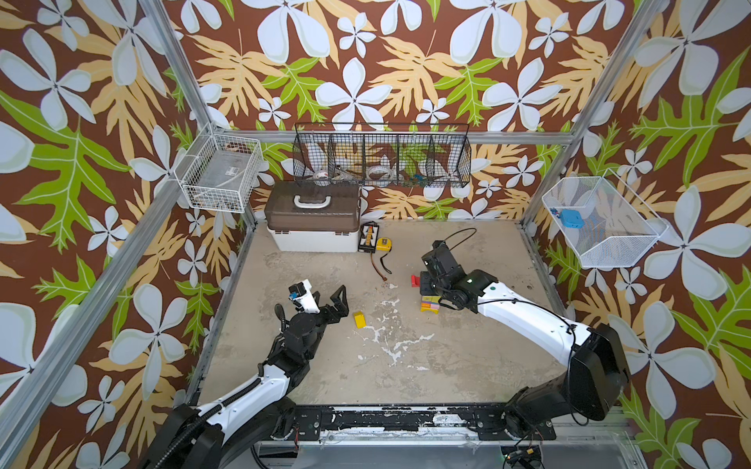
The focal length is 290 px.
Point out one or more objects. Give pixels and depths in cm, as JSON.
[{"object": "aluminium corner frame post", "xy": [593, 115], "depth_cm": 87.5}, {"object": "yellow tape measure", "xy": [383, 243], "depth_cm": 112.9}, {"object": "black base rail", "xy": [376, 423], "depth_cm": 76.4}, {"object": "black charging board yellow connectors", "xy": [368, 235], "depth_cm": 116.3}, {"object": "yellow wooden block", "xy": [360, 317], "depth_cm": 93.2}, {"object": "blue object in basket", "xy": [570, 218], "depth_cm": 87.1}]
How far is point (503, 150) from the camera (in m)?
1.006
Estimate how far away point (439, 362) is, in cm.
86.0
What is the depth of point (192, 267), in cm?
86.7
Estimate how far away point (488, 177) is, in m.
1.096
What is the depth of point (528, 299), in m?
1.002
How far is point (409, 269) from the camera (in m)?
1.075
